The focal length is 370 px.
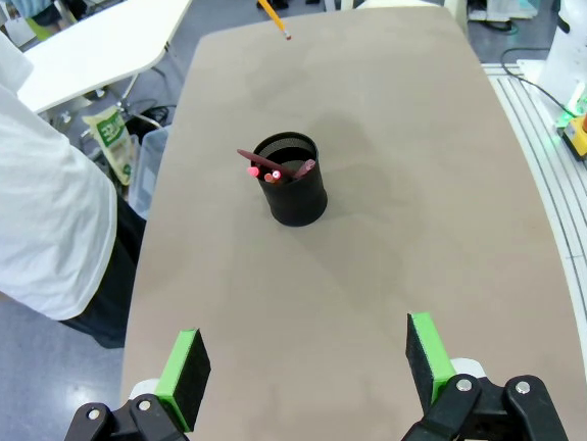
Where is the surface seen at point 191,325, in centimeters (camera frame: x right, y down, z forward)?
(-13.5, 13.8, 46.4)

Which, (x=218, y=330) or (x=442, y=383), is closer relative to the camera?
(x=442, y=383)

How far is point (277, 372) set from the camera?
1.356 feet

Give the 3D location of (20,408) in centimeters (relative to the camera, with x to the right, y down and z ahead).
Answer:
(-147.4, 99.8, 141.0)

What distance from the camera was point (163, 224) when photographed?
21.95 inches

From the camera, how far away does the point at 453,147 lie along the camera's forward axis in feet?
1.715

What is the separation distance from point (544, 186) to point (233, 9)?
286.1cm

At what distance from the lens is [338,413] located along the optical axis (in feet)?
1.230

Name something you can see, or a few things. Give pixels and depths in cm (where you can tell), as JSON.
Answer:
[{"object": "pencil", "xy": [265, 6]}, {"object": "pen holder", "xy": [297, 199], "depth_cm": 45.4}]

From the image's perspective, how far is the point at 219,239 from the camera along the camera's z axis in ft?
1.713

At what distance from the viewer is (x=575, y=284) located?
499 mm

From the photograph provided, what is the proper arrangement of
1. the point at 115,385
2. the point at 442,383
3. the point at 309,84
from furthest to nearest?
the point at 115,385, the point at 309,84, the point at 442,383

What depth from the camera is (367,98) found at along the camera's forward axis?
0.608 meters

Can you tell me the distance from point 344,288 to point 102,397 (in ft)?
4.922

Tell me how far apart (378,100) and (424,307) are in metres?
0.359

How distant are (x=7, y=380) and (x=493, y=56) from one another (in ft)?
11.239

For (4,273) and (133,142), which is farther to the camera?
(133,142)

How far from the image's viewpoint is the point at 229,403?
403mm
